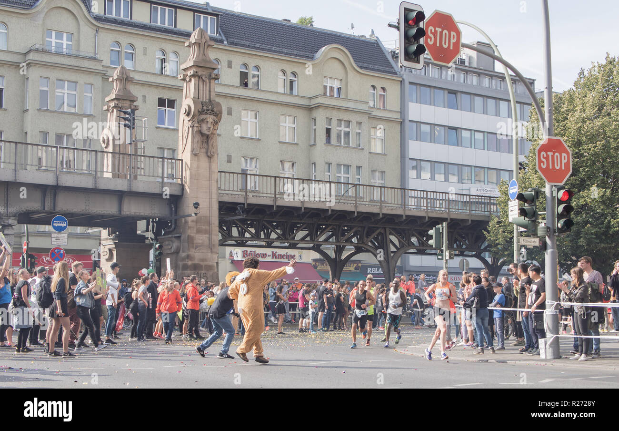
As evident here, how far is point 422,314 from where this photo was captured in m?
33.2

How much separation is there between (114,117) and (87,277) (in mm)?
18668

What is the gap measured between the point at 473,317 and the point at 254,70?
38.2 metres

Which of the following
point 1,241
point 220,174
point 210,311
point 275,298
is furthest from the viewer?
point 220,174

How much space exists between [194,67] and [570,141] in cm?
1597

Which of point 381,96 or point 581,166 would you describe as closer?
point 581,166

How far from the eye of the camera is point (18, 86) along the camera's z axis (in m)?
43.7

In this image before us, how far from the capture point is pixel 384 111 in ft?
190

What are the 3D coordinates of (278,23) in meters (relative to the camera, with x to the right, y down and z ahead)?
(-2.22, -13.69, 55.50)

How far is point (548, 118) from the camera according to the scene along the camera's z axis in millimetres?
15398

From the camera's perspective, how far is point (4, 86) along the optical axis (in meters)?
43.4

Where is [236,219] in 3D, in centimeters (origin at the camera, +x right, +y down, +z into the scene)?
(-318, 16, 3409)

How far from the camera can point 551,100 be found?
15.7 m

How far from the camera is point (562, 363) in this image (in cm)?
1402

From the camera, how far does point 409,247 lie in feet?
141

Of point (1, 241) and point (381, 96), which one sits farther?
point (381, 96)

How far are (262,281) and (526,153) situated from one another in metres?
59.2

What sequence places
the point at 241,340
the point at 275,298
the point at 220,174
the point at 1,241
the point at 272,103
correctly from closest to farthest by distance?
1. the point at 1,241
2. the point at 241,340
3. the point at 275,298
4. the point at 220,174
5. the point at 272,103

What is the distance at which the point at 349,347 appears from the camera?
1906 centimetres

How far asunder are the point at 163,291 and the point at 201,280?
7.38 meters

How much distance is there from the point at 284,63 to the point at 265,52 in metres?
1.70

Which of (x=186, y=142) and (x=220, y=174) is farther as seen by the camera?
(x=220, y=174)

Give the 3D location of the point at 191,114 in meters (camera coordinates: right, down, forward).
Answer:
(-4.60, -3.92, 30.30)
